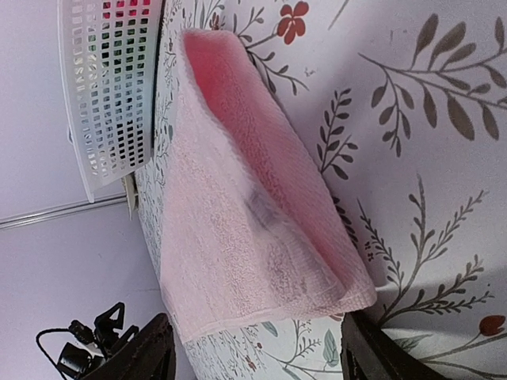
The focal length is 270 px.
Please find the distance between the pink towel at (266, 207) and the gripper's fingertips. Use centimeters. A rough figure will do.
5
